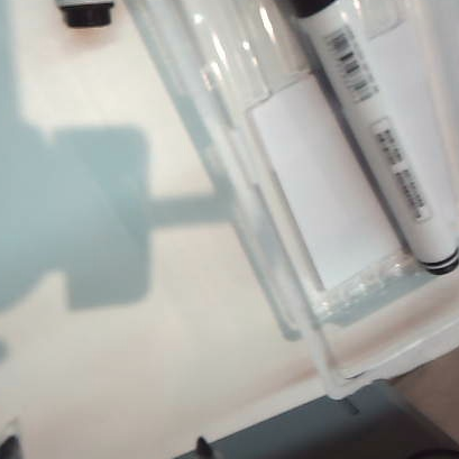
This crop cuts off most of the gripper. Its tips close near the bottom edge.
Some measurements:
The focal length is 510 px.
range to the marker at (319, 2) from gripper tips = 5.1 inches
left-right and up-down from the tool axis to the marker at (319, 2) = right by 2.1 inches, up by 2.8 inches
